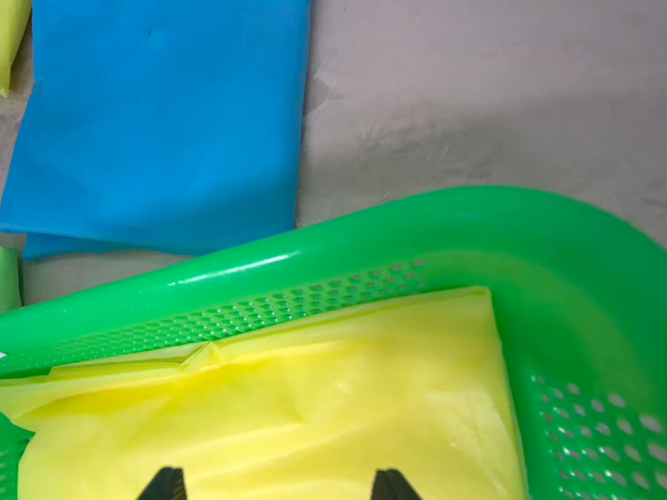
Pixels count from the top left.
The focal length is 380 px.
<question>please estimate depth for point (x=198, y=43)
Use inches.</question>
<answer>9.5 in from the camera.</answer>
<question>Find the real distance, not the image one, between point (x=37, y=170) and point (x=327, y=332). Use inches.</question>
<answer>Somewhere around 9.8 in.</answer>
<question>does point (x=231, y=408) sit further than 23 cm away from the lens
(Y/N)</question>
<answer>N</answer>
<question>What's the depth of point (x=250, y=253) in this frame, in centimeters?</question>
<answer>Point (x=250, y=253) sits about 13.4 cm away.</answer>
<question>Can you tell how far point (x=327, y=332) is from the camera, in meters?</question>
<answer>Point (x=327, y=332) sits about 0.176 m away.</answer>
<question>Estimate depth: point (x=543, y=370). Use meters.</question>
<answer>I'd estimate 0.172 m.</answer>
